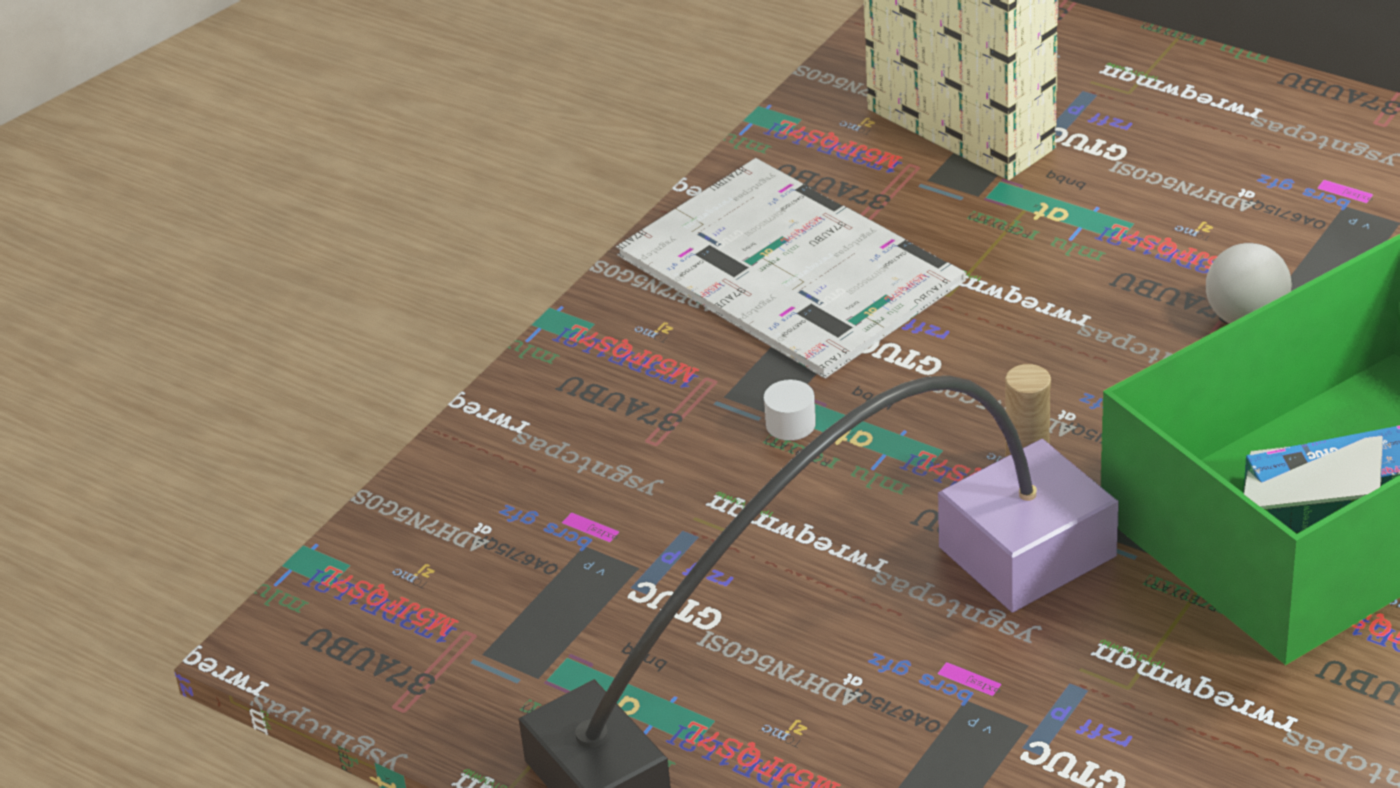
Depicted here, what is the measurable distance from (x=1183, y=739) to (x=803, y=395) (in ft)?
1.413

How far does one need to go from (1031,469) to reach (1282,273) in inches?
12.11

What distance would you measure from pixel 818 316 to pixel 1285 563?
511 mm

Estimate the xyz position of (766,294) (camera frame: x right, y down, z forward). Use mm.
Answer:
(54, -81, 2421)

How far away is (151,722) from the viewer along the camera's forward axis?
3364mm

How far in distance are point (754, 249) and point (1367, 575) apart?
62.4cm

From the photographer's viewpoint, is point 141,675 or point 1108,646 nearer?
point 1108,646

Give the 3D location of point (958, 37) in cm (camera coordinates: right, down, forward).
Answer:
(21.7, -29.9, 248.6)

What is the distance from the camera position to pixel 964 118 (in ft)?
8.315

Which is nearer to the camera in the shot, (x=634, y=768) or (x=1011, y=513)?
(x=634, y=768)

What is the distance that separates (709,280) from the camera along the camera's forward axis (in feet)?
8.007

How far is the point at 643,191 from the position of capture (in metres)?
4.074

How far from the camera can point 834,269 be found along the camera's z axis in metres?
2.441

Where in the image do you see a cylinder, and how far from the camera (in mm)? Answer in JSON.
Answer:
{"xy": [1029, 403], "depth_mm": 2200}

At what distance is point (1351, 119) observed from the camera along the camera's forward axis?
256.8 cm

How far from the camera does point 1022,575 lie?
83.39 inches

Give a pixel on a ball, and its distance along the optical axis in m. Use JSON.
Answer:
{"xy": [1245, 280], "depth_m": 2.319}

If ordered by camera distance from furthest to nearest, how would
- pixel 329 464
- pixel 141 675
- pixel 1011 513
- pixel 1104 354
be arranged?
pixel 329 464, pixel 141 675, pixel 1104 354, pixel 1011 513

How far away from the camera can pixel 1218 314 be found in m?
2.350
